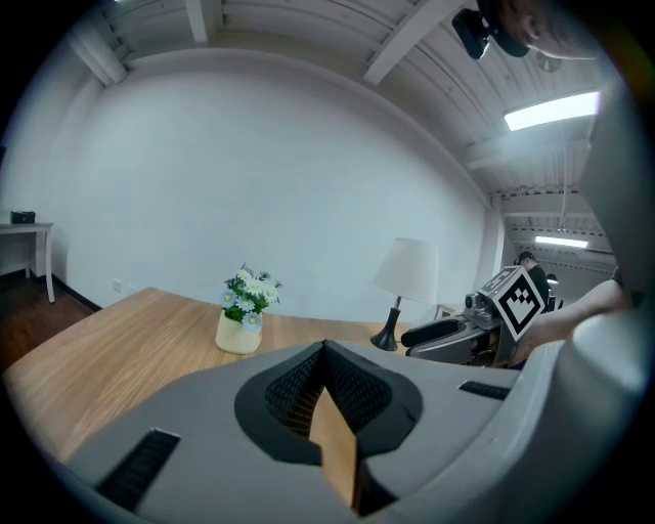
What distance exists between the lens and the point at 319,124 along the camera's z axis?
2.699 feet

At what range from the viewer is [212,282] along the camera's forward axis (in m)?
0.761

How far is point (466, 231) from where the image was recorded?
1.387 metres

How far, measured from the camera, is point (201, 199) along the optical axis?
2.319 feet

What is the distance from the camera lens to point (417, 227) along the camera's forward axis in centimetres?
113.7

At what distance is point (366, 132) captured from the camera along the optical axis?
0.912 metres

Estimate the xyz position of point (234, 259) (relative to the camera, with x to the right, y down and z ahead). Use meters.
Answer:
(-0.508, 0.005, 0.794)

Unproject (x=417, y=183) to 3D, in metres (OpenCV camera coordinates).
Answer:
(0.749, -0.614, 1.087)

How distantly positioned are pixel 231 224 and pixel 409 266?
2.852 feet

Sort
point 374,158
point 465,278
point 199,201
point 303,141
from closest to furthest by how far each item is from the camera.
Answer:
point 199,201 < point 303,141 < point 374,158 < point 465,278

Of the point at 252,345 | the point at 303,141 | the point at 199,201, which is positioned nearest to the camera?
the point at 252,345

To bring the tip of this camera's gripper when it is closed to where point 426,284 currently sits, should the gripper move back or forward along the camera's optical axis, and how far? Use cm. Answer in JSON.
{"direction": "forward", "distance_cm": 20.3}

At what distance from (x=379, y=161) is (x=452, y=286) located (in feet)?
4.914

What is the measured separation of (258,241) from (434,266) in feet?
2.693

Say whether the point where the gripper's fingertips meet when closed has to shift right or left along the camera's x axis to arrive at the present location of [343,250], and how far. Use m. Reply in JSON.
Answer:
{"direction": "right", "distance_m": 0.105}

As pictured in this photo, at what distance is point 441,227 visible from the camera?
1.233 metres

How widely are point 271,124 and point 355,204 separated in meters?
0.751

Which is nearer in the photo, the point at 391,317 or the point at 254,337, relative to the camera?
the point at 254,337

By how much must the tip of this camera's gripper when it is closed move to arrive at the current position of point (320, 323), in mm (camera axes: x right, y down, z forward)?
(-22, 141, 327)

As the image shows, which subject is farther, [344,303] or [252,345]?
[344,303]

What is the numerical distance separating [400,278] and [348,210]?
2.340ft

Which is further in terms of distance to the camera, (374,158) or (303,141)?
(374,158)

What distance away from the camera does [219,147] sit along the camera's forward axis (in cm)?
70.3

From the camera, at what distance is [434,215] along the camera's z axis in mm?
1186

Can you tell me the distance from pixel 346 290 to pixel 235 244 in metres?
0.740

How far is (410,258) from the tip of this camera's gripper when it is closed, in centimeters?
29.4

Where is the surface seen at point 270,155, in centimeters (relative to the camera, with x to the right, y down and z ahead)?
(-32.6, -61.7, 79.1)
